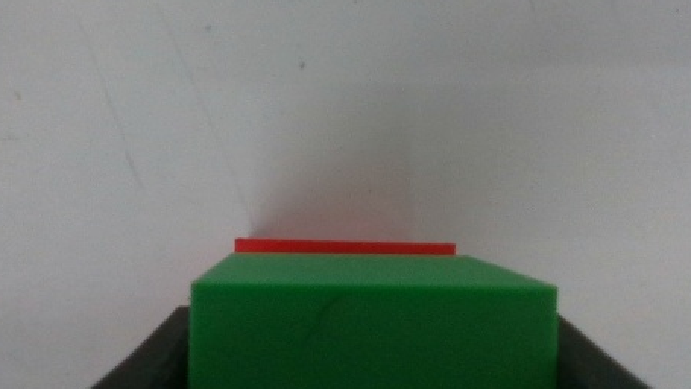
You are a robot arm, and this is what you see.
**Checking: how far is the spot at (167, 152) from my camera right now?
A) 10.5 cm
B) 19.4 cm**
B) 19.4 cm

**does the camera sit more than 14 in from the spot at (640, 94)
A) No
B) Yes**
A) No

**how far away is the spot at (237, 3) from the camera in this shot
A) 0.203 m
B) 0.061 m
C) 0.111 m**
A) 0.203 m

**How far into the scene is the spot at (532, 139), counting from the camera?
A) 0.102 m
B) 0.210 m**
B) 0.210 m

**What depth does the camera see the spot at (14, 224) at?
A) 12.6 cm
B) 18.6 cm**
B) 18.6 cm

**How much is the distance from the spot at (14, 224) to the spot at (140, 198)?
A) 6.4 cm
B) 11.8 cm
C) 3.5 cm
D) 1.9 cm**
C) 3.5 cm

